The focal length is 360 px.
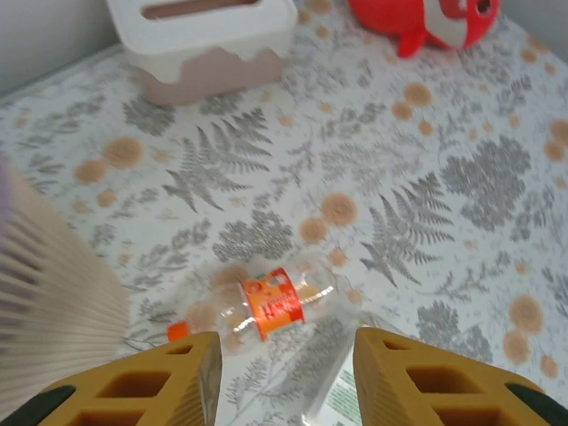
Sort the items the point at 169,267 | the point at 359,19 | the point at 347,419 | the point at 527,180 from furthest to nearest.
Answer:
the point at 359,19 → the point at 527,180 → the point at 169,267 → the point at 347,419

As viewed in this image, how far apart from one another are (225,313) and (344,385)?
128mm

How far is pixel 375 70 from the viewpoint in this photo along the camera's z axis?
49.9cm

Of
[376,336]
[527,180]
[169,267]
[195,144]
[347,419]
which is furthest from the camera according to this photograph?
[527,180]

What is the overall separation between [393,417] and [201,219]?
339mm

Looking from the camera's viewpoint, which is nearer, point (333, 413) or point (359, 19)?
point (333, 413)

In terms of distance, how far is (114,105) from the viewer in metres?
0.420

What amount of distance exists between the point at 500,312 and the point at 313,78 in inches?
14.24

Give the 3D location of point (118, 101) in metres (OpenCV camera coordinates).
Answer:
(-0.197, -0.133, 0.422)

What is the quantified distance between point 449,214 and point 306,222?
17.6 cm

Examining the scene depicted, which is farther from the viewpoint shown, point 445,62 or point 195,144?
point 445,62

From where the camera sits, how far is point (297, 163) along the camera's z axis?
426 millimetres

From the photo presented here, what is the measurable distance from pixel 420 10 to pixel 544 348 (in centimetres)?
43.7

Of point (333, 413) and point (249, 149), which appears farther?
point (249, 149)

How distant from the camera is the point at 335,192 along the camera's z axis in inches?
16.50

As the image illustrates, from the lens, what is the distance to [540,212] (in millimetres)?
451

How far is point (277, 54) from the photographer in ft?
1.363

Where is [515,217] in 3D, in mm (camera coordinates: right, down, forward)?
(287, 6, 442)

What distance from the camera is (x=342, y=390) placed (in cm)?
30.3

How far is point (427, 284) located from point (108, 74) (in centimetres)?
44.9

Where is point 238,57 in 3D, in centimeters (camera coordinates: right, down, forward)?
(-5.0, -17.2, 39.5)

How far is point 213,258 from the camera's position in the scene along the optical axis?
37.0 centimetres

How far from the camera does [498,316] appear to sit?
391 millimetres
